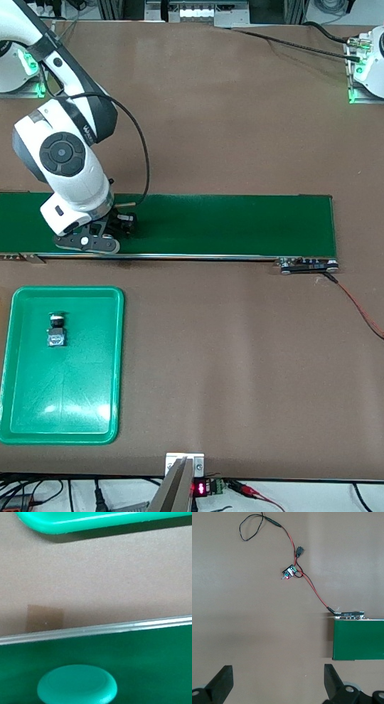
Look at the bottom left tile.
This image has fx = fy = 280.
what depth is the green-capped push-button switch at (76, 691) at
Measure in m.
0.129 metres
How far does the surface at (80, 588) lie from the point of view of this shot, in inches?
8.7 inches
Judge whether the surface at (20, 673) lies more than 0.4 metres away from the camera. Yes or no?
No
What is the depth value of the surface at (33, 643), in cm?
15.5 centimetres
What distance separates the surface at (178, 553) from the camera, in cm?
21.9 centimetres
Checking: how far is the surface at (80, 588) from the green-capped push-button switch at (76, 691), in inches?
4.2 inches
